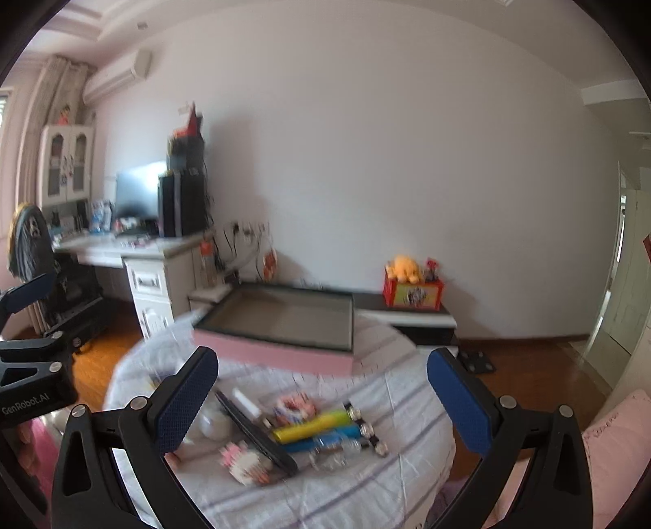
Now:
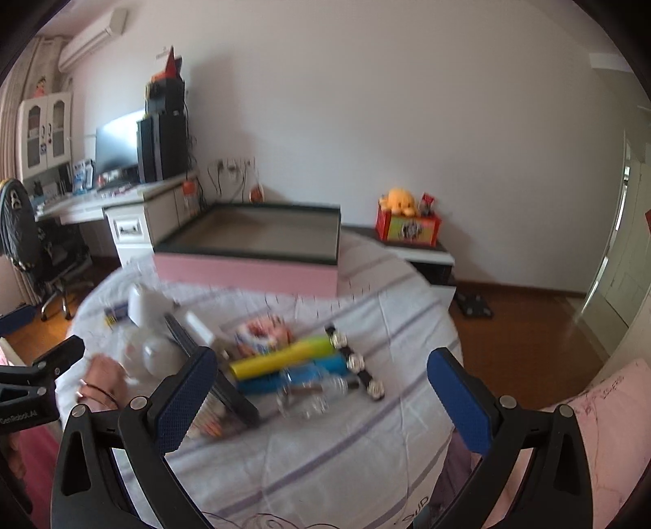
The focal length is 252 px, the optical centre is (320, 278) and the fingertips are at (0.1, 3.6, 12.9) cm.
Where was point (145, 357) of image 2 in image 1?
[204, 425]
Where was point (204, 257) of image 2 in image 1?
[238, 339]
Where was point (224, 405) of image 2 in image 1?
[271, 460]
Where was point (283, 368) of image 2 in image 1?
[315, 435]
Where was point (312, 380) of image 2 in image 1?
[335, 443]
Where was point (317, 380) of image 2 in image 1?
[339, 442]
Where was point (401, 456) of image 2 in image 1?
[400, 494]
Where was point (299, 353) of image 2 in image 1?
[324, 423]
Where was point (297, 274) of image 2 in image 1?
[319, 358]
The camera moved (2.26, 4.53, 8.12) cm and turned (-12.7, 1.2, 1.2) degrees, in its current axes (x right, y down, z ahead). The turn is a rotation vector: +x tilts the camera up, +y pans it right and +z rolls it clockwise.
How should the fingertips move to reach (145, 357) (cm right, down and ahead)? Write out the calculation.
Same point in image 1: (204, 425)
Lens distortion: too large to triangulate
Depth ≈ 18.3 cm
Right of the camera ≈ -16.2 cm
Down from the camera ≈ 7.2 cm
Offset = (right, down, depth) - fingertips = (-16.2, 7.2, 18.3) - (0.1, 3.6, 12.9) = (-16.3, 3.6, 5.4) cm
Between the fingers? no
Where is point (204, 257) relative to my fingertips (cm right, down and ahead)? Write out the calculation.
Same point in image 1: (238, 339)
Lens distortion: too large to triangulate
Depth ≈ 31.8 cm
Right of the camera ≈ -15.9 cm
Down from the camera ≈ -2.9 cm
Offset = (right, down, depth) - fingertips = (-15.9, -2.9, 31.8) - (0.1, 3.6, 12.9) = (-16.0, -6.5, 18.9) cm
Between the fingers? no
